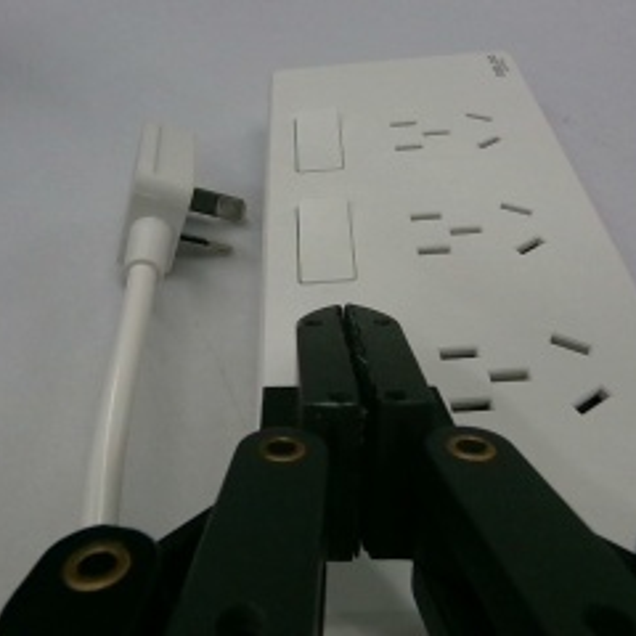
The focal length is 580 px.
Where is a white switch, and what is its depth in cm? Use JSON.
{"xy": [327, 263], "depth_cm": 14.0}
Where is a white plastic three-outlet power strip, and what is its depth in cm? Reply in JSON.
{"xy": [433, 223], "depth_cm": 14.6}
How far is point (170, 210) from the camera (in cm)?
15.7
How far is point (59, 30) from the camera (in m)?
0.306
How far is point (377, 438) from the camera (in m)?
0.073
